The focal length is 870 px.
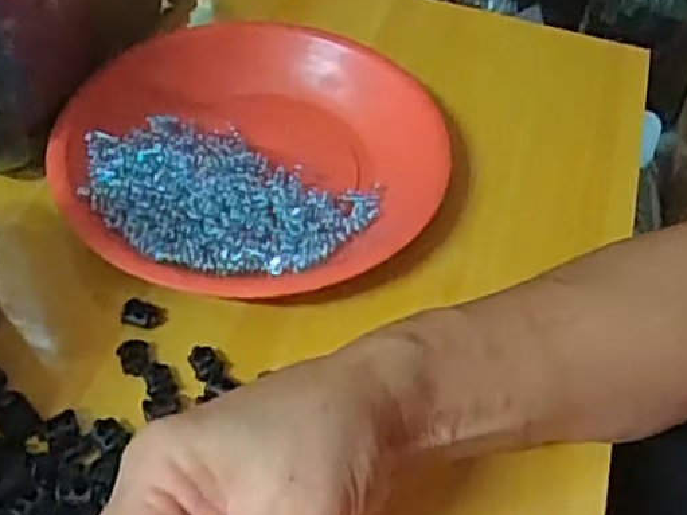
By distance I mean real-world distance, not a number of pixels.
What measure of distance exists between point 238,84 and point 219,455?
289 mm

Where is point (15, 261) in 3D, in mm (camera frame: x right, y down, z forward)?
(-153, 1, 413)

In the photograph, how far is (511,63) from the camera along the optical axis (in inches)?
22.11

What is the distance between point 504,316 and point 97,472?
16.7 centimetres

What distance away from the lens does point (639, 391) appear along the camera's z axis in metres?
0.339

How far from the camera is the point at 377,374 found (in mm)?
282

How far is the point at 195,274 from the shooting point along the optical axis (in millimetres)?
390

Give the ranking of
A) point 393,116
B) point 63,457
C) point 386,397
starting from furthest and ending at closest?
point 393,116
point 63,457
point 386,397

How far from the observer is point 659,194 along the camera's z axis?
3.311 ft

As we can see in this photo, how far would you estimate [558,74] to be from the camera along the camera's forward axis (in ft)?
1.853

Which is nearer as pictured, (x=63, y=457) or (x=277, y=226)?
(x=63, y=457)

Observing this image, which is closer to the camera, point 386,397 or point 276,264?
point 386,397

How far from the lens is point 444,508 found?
346mm

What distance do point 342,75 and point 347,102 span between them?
18mm

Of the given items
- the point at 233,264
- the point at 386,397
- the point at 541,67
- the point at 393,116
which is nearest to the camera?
the point at 386,397

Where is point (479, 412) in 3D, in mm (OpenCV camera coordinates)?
(48, 54, 308)

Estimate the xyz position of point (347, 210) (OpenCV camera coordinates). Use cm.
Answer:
(0.3, -2.4, 43.4)

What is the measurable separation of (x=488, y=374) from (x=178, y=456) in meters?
0.112

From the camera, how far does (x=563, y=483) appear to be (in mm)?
350

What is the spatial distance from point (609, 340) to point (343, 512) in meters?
0.135

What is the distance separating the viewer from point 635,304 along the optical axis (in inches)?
13.41
